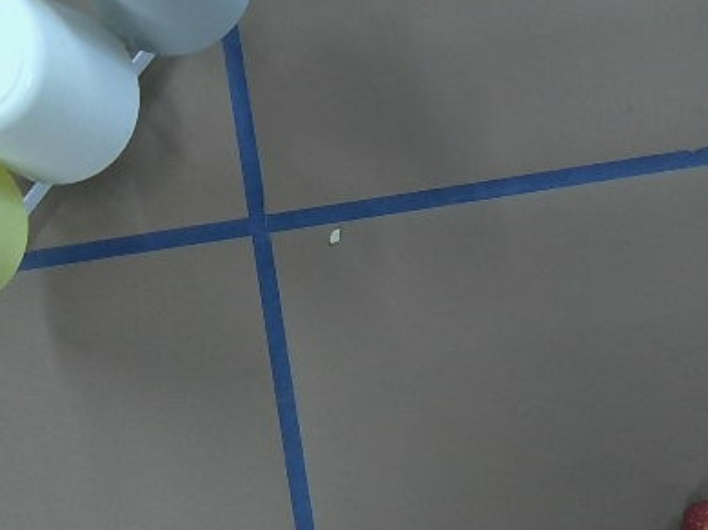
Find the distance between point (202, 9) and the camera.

358 mm.

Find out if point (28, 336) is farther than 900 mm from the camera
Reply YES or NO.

NO.

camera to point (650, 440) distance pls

433 mm.

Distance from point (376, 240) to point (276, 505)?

149 mm.

